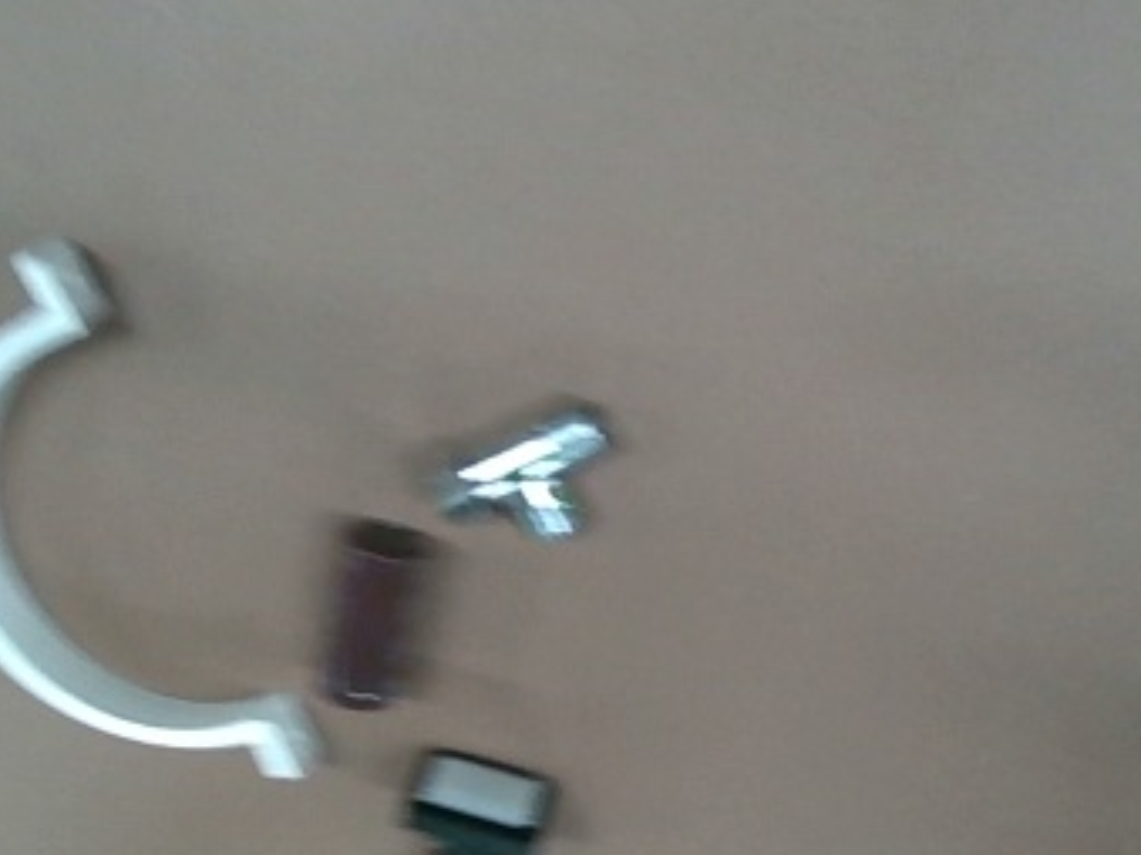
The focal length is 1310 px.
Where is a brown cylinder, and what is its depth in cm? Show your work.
Position in the image: (375, 610)
Opposite edges: (365, 708), (392, 524)
Span in the image = √((392 − 365)² + (708 − 524)²) = 186 px
Physical span ≈ 6.5 cm
Depth = focal length × physical span ÷ span in the image = 1310 × 6.5 ÷ 186 = 45.8 cm
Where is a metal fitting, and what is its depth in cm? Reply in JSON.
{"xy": [526, 472], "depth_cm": 43.0}
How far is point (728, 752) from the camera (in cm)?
47.8
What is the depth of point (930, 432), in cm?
42.9
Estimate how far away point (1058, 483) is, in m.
0.43
